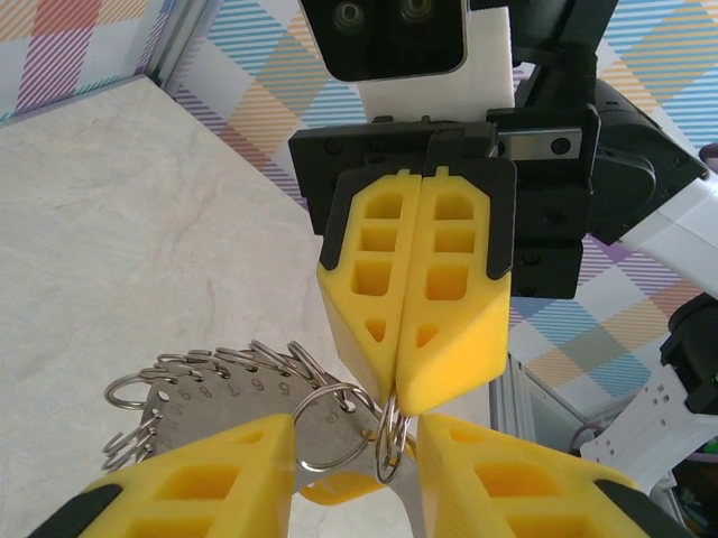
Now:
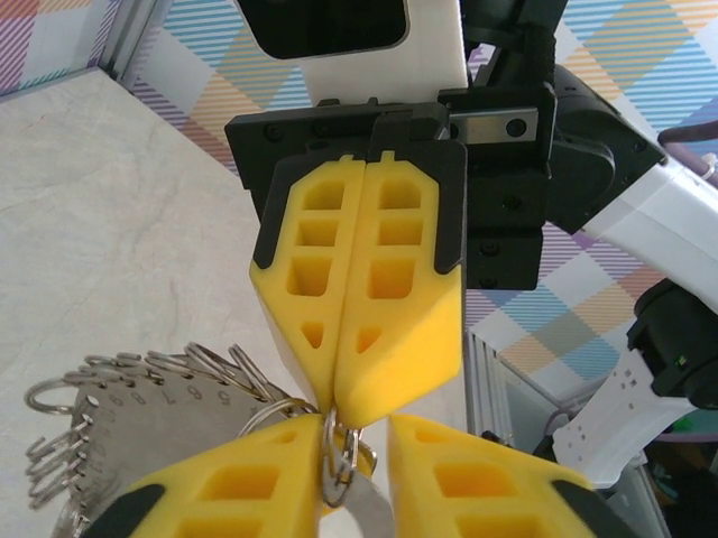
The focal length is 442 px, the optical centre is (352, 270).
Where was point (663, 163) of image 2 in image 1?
[704, 177]
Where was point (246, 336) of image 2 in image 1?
[277, 337]
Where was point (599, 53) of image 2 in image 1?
[637, 66]
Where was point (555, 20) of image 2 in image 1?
[597, 39]
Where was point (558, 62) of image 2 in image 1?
[597, 77]
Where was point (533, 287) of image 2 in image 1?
[571, 296]
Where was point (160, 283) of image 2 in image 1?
[198, 281]
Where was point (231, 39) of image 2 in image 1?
[271, 49]
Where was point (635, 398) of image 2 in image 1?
[668, 414]
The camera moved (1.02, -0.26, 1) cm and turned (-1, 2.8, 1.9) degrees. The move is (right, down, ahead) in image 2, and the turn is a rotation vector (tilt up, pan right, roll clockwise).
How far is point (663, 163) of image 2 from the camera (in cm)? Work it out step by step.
In image 1: (704, 177)
Lens distortion: small
Without the rotation = (704, 177) rotated by (1, -2.8, -1.9) degrees = (668, 162)
Shift in x = 668 - 663 = 5 px, too small to triangulate
Depth by eye ≈ 21.8 cm
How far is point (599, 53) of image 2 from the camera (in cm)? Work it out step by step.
In image 1: (637, 66)
Lens distortion: small
Without the rotation = (637, 66) rotated by (1, -2.8, -1.9) degrees = (603, 54)
Shift in x = 603 - 599 = 4 px, too small to triangulate
Depth by eye ≈ 55.5 cm
